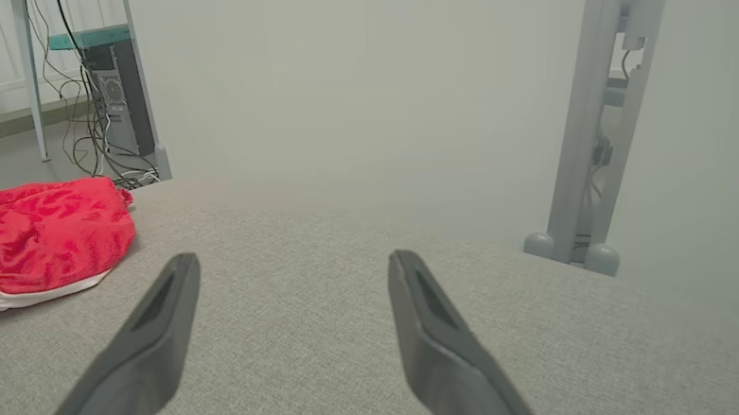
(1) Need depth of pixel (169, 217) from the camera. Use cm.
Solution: 46.3cm
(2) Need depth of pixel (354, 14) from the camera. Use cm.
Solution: 73.6cm
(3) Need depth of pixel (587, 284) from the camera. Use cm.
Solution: 37.7cm
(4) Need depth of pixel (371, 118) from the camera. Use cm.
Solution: 79.1cm
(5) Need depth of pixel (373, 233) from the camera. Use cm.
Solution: 44.3cm
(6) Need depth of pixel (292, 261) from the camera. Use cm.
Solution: 37.8cm
